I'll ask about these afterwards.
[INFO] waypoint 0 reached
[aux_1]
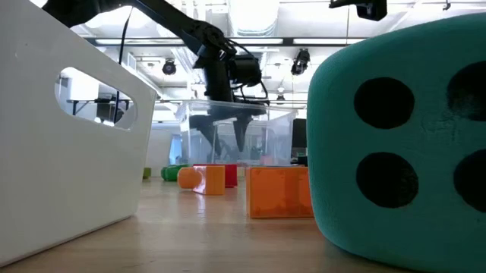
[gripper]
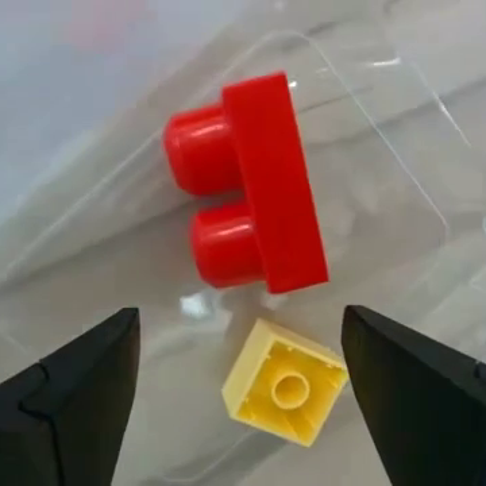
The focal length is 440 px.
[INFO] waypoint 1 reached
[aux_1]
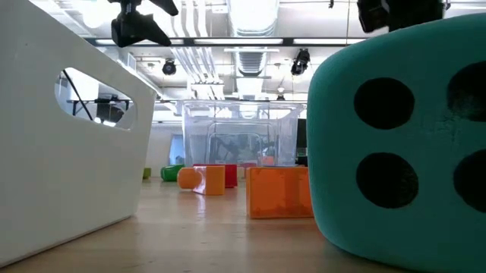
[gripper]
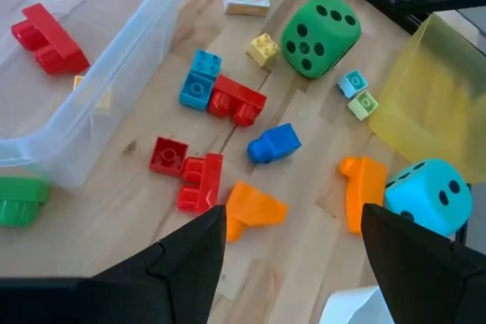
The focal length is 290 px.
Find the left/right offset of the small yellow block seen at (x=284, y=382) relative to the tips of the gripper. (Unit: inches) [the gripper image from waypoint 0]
0.7 inches right
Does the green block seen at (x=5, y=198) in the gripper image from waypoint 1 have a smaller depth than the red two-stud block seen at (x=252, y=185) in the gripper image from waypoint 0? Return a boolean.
false
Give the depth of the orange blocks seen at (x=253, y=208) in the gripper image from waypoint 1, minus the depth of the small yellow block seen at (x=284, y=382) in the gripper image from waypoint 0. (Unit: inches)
5.5 inches
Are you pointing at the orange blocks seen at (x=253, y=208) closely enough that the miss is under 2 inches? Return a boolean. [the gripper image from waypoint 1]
false
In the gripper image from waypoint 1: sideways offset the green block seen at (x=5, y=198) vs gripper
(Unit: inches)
8.7 inches left
